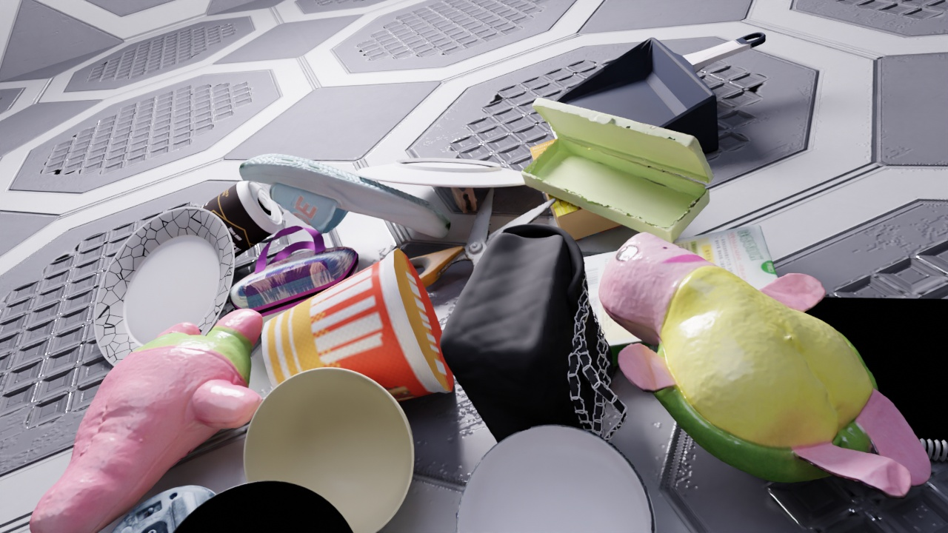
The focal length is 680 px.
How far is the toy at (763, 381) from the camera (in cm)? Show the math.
Opposite edges: (609, 261), (929, 477)
True span ≈ 25.1 cm
Apparent span = sqrt((929 - 609)^2 + (477 - 261)^2) = 386 px
Depth = focal length * true span / apparent span = 680 * 25.1 / 386 = 44.2 cm
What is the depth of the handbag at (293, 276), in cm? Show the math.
Opposite edges: (234, 308), (350, 248)
True span ≈ 14.3 cm
Apparent span = sqrt((350 - 234)^2 + (308 - 248)^2) = 131 px
Depth = focal length * true span / apparent span = 680 * 14.3 / 131 = 74.2 cm
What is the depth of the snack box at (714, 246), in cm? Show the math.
Opposite edges: (593, 311), (766, 240)
True span ≈ 15.8 cm
Apparent span = sqrt((766 - 593)^2 + (311 - 240)^2) = 187 px
Depth = focal length * true span / apparent span = 680 * 15.8 / 187 = 57.5 cm
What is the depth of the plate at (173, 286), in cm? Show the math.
Opposite edges: (214, 213), (112, 365)
True span ≈ 19.7 cm
Apparent span = sqrt((214 - 112)^2 + (365 - 213)^2) = 183 px
Depth = focal length * true span / apparent span = 680 * 19.7 / 183 = 73.2 cm
